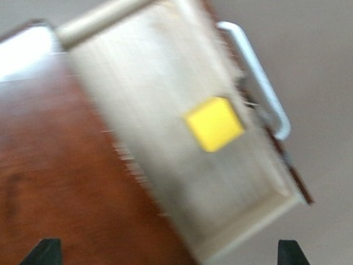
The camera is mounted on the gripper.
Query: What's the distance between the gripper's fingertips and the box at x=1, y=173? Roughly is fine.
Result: 0.25 meters.
